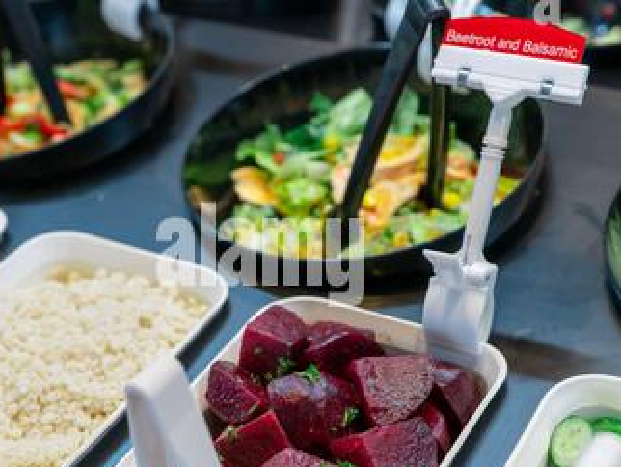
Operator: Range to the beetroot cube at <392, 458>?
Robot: ~82.0 centimetres
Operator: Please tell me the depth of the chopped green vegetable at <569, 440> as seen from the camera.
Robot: ~84.3 centimetres
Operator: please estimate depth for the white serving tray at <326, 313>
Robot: ~94.4 centimetres
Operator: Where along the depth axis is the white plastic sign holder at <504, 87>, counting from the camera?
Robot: ~81.7 centimetres
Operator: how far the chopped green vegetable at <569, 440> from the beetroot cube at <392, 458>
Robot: ~10.1 centimetres
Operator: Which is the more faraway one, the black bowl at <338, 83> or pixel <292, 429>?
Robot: the black bowl at <338, 83>
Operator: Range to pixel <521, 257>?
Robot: ~98.8 centimetres
